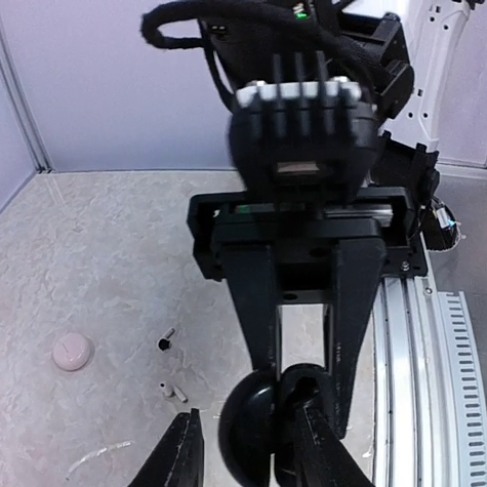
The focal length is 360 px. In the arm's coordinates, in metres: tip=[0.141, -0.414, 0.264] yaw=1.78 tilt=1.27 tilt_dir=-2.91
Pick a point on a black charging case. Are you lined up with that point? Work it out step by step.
Black charging case: pixel (308, 395)
Going straight down, the gripper lands at: (250, 438)
Offset right in the picture ~ 0.021 m
Offset up in the picture ~ 0.015 m
Picture right, in the arm's axes = (cos(yaw), sin(yaw)) = (cos(1.78), sin(1.78)) = (-0.208, 0.978)
Picture up, in the arm's axes = (-sin(yaw), cos(yaw)) = (-0.978, -0.208)
Move = offset right * picture right + offset up * picture up = 0.021 * (-0.208, 0.978) + 0.015 * (-0.978, -0.208) = (-0.019, 0.017) m
Target = tip + move = (0.141, -0.414) + (-0.019, 0.017) = (0.122, -0.397) m
Distance to move = sqrt((-0.019)**2 + 0.017**2) = 0.025 m
Lined up (within 0.02 m)? 0.025 >= 0.02, so no
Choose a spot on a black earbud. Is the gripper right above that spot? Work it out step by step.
Black earbud: pixel (164, 339)
Going straight down, the gripper lands at: (250, 438)
Offset right in the picture ~ -0.111 m
Offset up in the picture ~ 0.188 m
Picture right, in the arm's axes = (cos(yaw), sin(yaw)) = (cos(1.78), sin(1.78)) = (-0.208, 0.978)
Picture up, in the arm's axes = (-sin(yaw), cos(yaw)) = (-0.978, -0.208)
Move = offset right * picture right + offset up * picture up = -0.111 * (-0.208, 0.978) + 0.188 * (-0.978, -0.208) = (-0.161, -0.148) m
Target = tip + move = (0.141, -0.414) + (-0.161, -0.148) = (-0.020, -0.562) m
Distance to move = sqrt((-0.161)**2 + (-0.148)**2) = 0.219 m
Lined up (within 0.02 m)? 0.219 >= 0.02, so no
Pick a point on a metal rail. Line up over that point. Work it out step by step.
Metal rail: pixel (428, 390)
Going straight down, the gripper lands at: (250, 438)
Offset right in the picture ~ 0.176 m
Offset up in the picture ~ 0.101 m
Picture right, in the arm's axes = (cos(yaw), sin(yaw)) = (cos(1.78), sin(1.78)) = (-0.208, 0.978)
Picture up, in the arm's axes = (-sin(yaw), cos(yaw)) = (-0.978, -0.208)
Move = offset right * picture right + offset up * picture up = 0.176 * (-0.208, 0.978) + 0.101 * (-0.978, -0.208) = (-0.135, 0.151) m
Target = tip + move = (0.141, -0.414) + (-0.135, 0.151) = (0.006, -0.263) m
Distance to move = sqrt((-0.135)**2 + 0.151**2) = 0.203 m
Lined up to begin with (within 0.02 m)? 0.203 >= 0.02, so no
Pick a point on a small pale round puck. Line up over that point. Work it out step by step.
Small pale round puck: pixel (71, 352)
Going straight down, the gripper lands at: (250, 438)
Offset right in the picture ~ -0.226 m
Offset up in the picture ~ 0.164 m
Picture right, in the arm's axes = (cos(yaw), sin(yaw)) = (cos(1.78), sin(1.78)) = (-0.208, 0.978)
Picture up, in the arm's axes = (-sin(yaw), cos(yaw)) = (-0.978, -0.208)
Move = offset right * picture right + offset up * picture up = -0.226 * (-0.208, 0.978) + 0.164 * (-0.978, -0.208) = (-0.113, -0.255) m
Target = tip + move = (0.141, -0.414) + (-0.113, -0.255) = (0.028, -0.669) m
Distance to move = sqrt((-0.113)**2 + (-0.255)**2) = 0.279 m
Lined up to begin with (within 0.02 m)? 0.279 >= 0.02, so no
